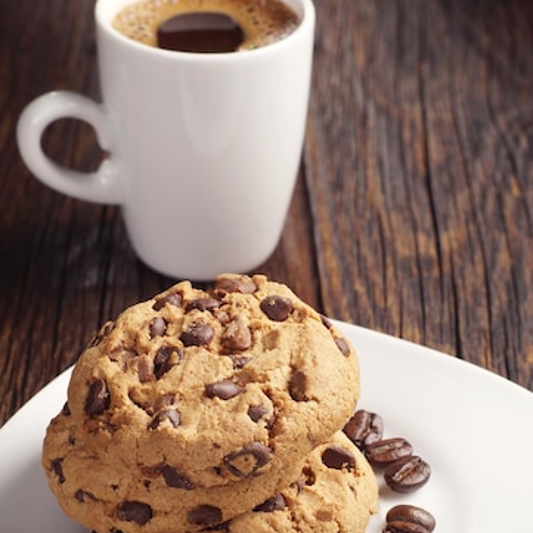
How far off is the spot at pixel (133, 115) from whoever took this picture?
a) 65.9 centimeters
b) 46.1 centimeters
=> b)
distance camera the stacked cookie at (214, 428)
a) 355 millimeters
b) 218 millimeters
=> a)
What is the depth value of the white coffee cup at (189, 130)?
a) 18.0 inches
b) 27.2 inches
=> a)
